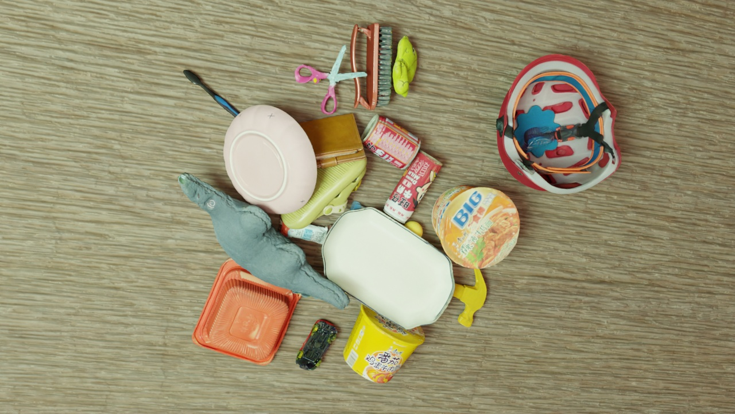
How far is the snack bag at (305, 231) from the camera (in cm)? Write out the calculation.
Edge pixels: (281, 228), (326, 236)
True span ≈ 8.6 cm
Span in pixels = √((326 - 281)² + (236 - 228)²) = 46 px
Focal length ≈ 530 px
Depth = focal length · true span / span in pixels = 530 · 8.6 / 46 = 99.1 cm
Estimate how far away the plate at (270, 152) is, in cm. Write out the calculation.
Edge pixels: (271, 105), (272, 213)
True span ≈ 18.2 cm
Span in pixels = √((272 - 271)² + (213 - 105)²) = 108 px
Depth = focal length · true span / span in pixels = 530 · 18.2 / 108 = 89.3 cm
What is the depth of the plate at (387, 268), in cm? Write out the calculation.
Edge pixels: (330, 227), (447, 307)
True span ≈ 26.4 cm
Span in pixels = √((447 - 330)² + (307 - 227)²) = 142 px
Depth = focal length · true span / span in pixels = 530 · 26.4 / 142 = 98.5 cm
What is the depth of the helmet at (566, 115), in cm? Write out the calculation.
Edge pixels: (558, 54), (558, 193)
True span ≈ 25.4 cm
Span in pixels = 193 - 54 = 139 px
Depth = focal length · true span / span in pixels = 530 · 25.4 / 139 = 96.8 cm
